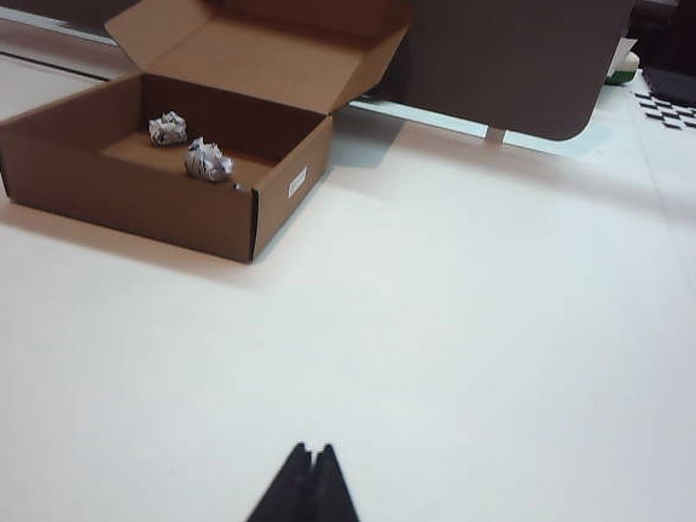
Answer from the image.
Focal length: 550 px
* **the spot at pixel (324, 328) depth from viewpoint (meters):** 0.361
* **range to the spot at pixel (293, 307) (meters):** 0.375
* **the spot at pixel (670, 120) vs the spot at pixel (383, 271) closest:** spot at pixel (383, 271)
